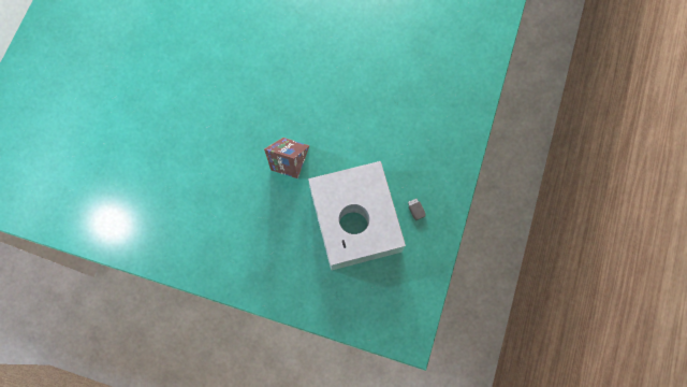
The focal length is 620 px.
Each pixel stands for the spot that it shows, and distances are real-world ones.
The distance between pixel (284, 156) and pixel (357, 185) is 5.5 inches.
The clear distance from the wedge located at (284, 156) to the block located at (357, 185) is 1.1 inches.
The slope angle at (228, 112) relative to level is 0°.
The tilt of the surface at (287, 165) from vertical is 0°.
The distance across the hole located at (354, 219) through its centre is 2.1 inches.
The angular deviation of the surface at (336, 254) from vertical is 90°.
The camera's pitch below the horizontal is 74°.
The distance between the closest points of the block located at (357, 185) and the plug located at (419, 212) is 1.3 inches.
